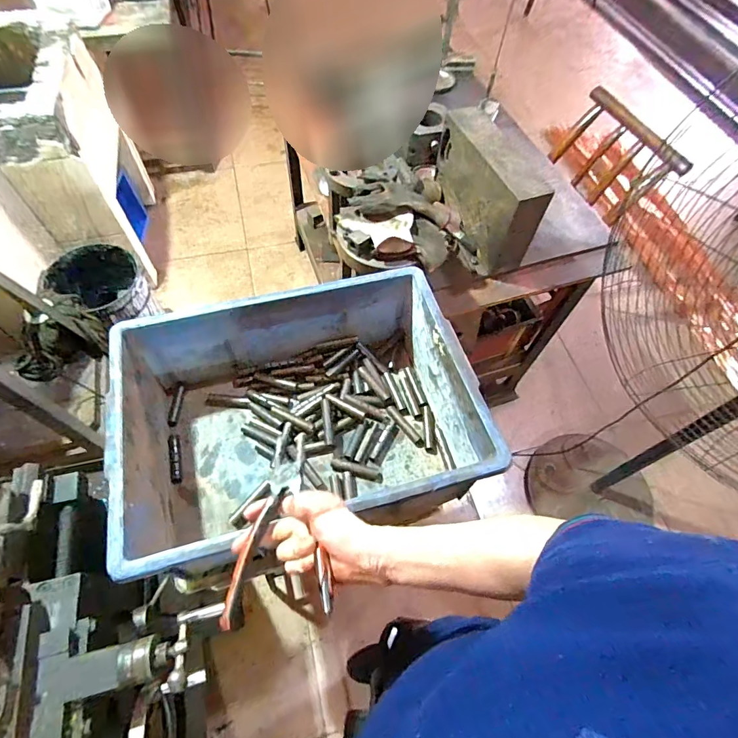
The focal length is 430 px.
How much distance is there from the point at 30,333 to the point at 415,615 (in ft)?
4.608

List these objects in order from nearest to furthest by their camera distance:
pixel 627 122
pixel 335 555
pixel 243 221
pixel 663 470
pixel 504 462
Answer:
pixel 335 555 → pixel 504 462 → pixel 627 122 → pixel 663 470 → pixel 243 221

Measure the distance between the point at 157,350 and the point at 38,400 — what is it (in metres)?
0.634

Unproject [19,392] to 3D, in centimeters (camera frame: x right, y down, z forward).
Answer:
(-83.1, 5.8, 101.0)

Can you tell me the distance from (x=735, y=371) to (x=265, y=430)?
1.575 m

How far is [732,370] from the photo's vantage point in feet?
4.655

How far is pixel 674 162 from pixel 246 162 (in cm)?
202.1

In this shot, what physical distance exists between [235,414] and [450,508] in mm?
972

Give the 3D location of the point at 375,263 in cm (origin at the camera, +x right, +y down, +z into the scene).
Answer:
(1.1, -19.6, 79.7)

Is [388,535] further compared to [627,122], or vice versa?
[627,122]

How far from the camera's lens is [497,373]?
1.601 metres

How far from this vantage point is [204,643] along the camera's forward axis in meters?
1.175

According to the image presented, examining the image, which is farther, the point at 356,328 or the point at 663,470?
the point at 663,470

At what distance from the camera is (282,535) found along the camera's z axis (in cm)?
43.1

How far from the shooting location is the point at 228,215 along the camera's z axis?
2128 millimetres

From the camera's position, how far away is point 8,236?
1288 millimetres

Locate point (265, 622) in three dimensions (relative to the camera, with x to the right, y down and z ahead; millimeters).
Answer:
(-304, 743, 1222)

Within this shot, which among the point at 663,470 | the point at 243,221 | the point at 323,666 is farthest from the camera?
the point at 243,221

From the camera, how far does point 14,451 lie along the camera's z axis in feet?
4.021

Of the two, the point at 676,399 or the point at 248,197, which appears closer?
the point at 676,399

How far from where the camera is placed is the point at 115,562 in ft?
1.491

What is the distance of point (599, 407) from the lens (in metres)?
1.615

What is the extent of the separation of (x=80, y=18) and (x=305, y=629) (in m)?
2.311
